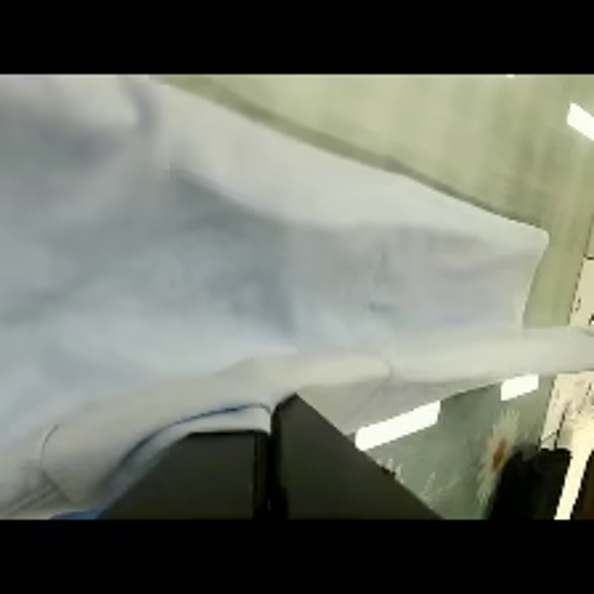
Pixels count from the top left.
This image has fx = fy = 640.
what is the distance from camera to the spot at pixel [560, 104] minus the distance to the spot at pixel [481, 194]
Report lengths in meters.
=> My estimate is 0.09 m.
What is the distance between the camera and the spot at pixel [566, 213]? Report lengths in meters.
=> Close to 0.69 m.
Measure the straight-line distance from the spot at pixel [560, 104] to the spot at pixel [475, 194]. Report lengths in meters.
=> The distance is about 0.19 m.
What depth does the camera see the spot at pixel [465, 147] at? Report lengths in meters.
=> 0.48 m, roughly.
Do you think the spot at pixel [475, 194] or the spot at pixel [412, 152] is closer to the camera?
=> Closer: the spot at pixel [412, 152]
